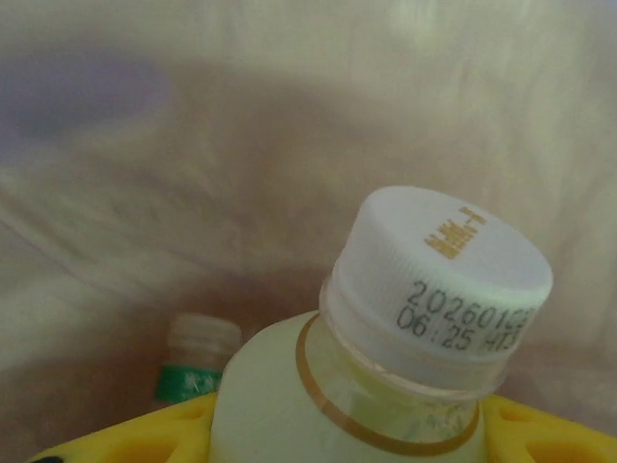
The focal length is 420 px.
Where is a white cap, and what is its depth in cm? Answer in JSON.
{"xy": [436, 291], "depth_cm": 6.0}
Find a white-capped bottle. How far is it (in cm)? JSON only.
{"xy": [348, 409], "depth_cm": 6.8}
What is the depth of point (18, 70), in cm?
8.5
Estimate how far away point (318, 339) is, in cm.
7.7
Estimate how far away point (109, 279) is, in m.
0.172
